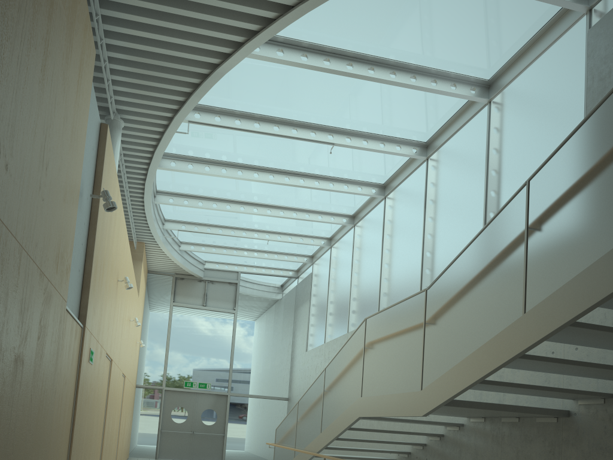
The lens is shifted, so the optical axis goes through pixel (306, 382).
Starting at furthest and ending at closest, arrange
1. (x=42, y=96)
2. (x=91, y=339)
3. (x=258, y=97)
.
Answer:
(x=258, y=97) > (x=91, y=339) > (x=42, y=96)

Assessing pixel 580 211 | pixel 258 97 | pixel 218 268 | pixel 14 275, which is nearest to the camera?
pixel 14 275

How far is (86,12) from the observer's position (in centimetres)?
362

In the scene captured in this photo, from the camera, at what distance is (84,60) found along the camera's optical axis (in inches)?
146

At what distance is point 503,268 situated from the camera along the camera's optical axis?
3840mm

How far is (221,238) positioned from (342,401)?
8.36 meters

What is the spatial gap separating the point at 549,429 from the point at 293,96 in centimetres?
570

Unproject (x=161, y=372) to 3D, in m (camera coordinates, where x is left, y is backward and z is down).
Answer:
(4.39, -15.45, -0.31)

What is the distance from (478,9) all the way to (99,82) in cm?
452

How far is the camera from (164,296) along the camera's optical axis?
15612 mm

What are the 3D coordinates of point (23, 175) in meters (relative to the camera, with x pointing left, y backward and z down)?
(1.42, -2.55, -1.04)

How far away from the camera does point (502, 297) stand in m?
3.82

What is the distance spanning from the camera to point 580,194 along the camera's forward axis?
3.17 metres

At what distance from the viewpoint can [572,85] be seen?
5.53 m

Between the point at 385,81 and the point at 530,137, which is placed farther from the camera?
the point at 385,81

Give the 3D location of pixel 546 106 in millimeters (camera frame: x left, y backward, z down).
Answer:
(-2786, -5895, -3198)

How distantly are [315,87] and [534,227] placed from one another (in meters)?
4.89

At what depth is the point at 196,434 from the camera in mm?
15653

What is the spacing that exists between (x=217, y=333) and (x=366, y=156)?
327 inches

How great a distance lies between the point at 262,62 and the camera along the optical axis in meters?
6.58

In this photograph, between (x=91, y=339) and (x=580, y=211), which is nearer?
(x=580, y=211)

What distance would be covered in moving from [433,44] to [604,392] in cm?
464

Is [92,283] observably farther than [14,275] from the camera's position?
Yes
